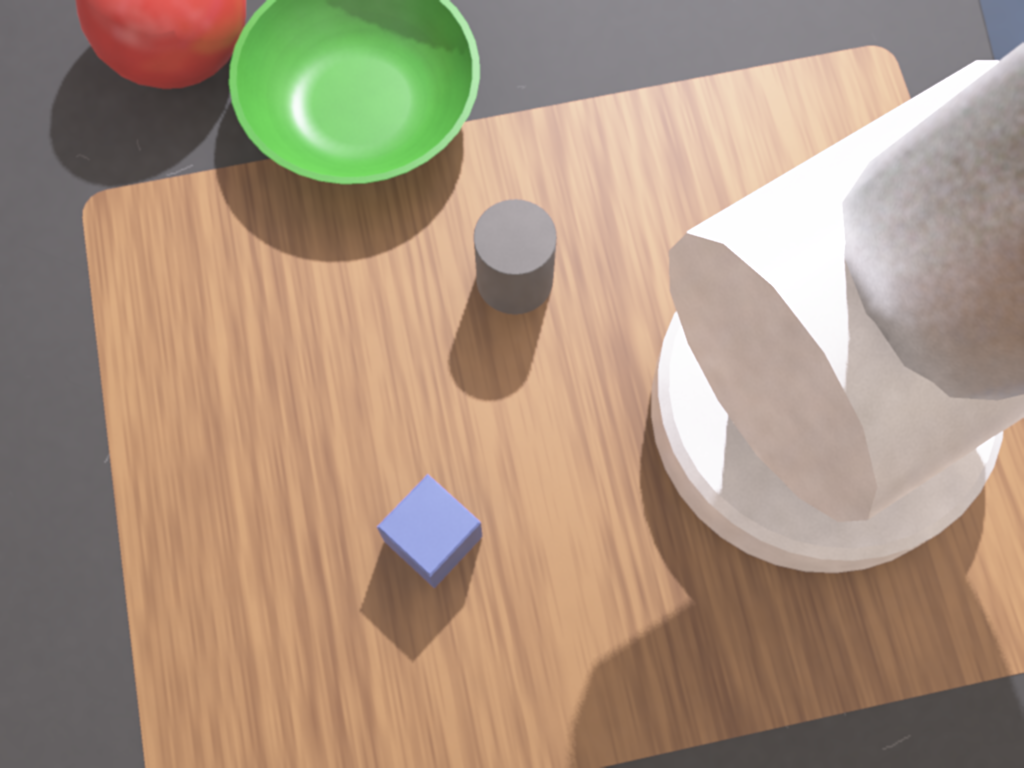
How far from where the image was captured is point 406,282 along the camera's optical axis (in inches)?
21.18

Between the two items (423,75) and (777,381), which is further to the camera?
(423,75)

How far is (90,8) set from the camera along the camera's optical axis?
0.519 m

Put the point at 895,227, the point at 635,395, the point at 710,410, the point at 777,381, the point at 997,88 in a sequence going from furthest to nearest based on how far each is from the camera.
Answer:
the point at 635,395 > the point at 710,410 > the point at 777,381 > the point at 895,227 > the point at 997,88

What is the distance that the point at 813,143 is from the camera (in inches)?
22.02

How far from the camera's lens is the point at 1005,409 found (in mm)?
362

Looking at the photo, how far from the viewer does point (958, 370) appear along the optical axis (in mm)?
322

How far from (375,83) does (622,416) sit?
0.193 m

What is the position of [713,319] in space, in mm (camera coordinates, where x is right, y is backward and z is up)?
(65, -396, 21)

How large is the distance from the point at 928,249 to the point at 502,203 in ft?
0.772

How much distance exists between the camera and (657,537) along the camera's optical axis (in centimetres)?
50.2

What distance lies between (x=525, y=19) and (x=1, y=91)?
246mm

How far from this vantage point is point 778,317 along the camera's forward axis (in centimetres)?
34.8

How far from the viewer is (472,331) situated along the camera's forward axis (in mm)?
531

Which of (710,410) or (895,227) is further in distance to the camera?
(710,410)

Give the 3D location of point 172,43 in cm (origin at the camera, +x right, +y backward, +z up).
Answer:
(-14.4, -52.0, 14.4)

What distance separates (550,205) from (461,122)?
0.055 m

